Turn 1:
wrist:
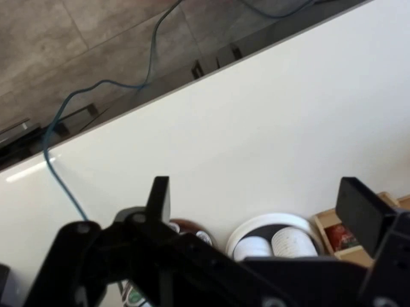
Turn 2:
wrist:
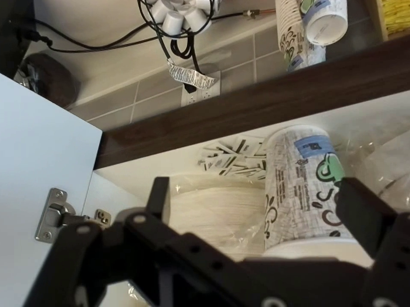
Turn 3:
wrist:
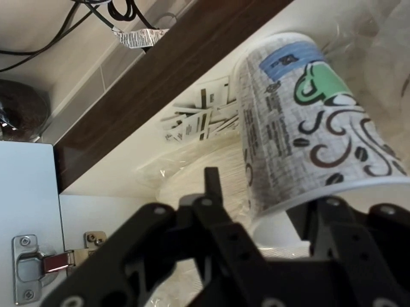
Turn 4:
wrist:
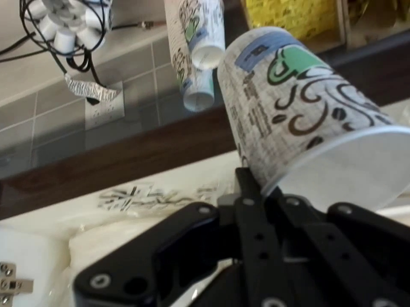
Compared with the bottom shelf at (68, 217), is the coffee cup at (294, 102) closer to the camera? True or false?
True.
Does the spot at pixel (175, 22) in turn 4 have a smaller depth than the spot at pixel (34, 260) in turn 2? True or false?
False.
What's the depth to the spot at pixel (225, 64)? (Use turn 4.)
20.8 centimetres.
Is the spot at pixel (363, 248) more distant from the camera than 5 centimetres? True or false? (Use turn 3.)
True.
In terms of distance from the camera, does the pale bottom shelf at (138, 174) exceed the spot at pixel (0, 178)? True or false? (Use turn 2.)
True.
